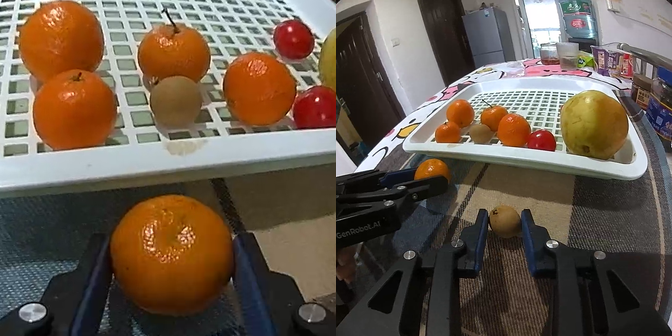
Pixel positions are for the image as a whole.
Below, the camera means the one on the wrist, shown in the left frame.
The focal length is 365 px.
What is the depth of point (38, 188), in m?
0.12
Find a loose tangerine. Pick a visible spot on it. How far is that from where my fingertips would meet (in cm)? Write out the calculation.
Where the fingertips would meet: pixel (169, 244), depth: about 13.1 cm
Loose tangerine: pixel (170, 254), depth: about 10.3 cm
Ahead = object depth - fingertip depth = 10.3 - 13.1 = -2.8 cm
Right of the fingertips: about 0.0 cm
Down from the fingertips: about -0.4 cm
Distance = sqrt(ahead^2 + right^2 + down^2) = sqrt((-2.8)^2 + 0.0^2 + (-0.4)^2) = 2.8 cm
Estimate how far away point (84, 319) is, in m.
0.08
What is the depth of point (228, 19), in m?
0.27
